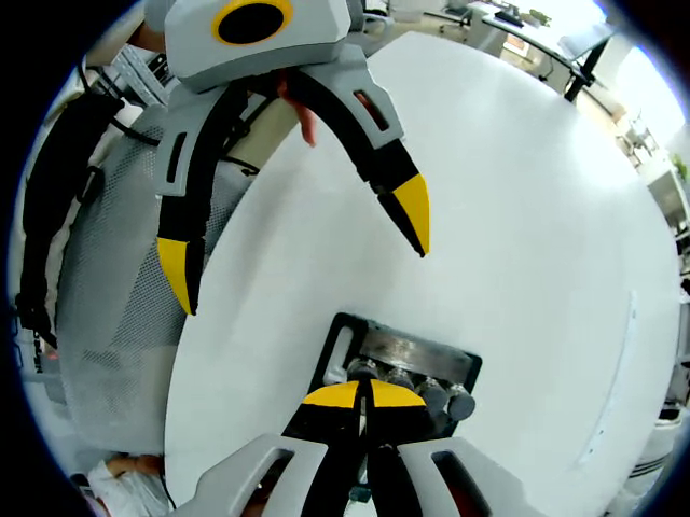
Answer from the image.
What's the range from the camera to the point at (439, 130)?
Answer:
Depth: 0.226 m.
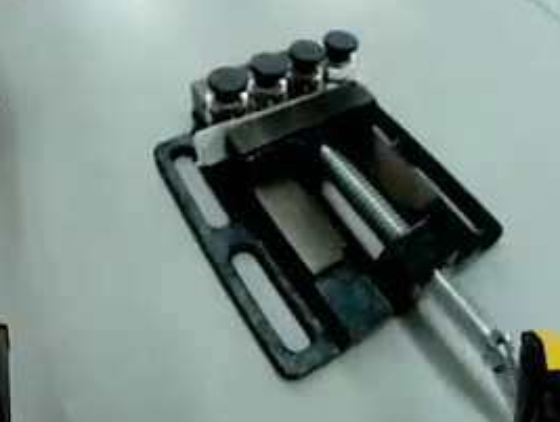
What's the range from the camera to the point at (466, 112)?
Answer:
Depth: 0.277 m.
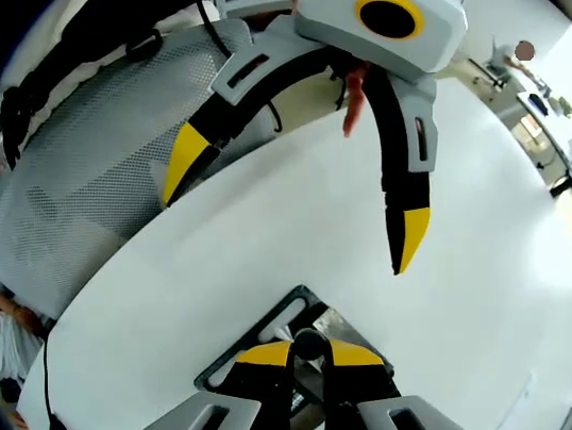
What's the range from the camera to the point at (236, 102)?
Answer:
Depth: 0.110 m.
